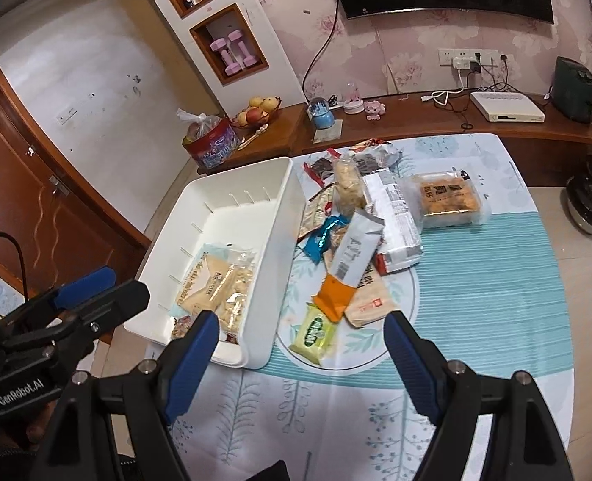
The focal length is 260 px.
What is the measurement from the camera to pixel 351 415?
23.1 centimetres

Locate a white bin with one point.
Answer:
(258, 257)

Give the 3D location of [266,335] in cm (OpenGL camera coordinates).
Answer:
(-3.6, -11.6, -29.9)

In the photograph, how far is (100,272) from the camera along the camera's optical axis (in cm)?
15.7

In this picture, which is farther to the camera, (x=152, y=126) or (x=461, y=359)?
(x=152, y=126)

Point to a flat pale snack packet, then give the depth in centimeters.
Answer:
[211,274], 39.2 centimeters

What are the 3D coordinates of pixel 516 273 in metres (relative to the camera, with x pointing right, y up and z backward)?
(0.273, -0.040, -0.233)

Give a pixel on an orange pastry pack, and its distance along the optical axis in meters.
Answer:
(449, 202), 0.290 meters

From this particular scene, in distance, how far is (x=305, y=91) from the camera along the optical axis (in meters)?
1.23

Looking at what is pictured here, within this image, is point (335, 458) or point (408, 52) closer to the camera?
point (335, 458)

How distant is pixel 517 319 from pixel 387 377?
16.9 centimetres

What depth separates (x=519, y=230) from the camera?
25.7 centimetres

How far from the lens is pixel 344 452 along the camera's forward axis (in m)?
0.21

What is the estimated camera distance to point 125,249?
1.82 m

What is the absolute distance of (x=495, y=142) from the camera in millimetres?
355

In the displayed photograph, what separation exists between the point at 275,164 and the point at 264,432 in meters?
0.40

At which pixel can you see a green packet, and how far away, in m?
(315, 333), 0.291 m

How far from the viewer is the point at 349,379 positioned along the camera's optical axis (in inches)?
10.12

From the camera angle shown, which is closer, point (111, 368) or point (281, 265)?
point (281, 265)

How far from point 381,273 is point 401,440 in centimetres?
20.2

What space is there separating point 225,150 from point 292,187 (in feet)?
2.61

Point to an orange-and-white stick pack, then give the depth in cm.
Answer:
(345,274), 28.1 cm
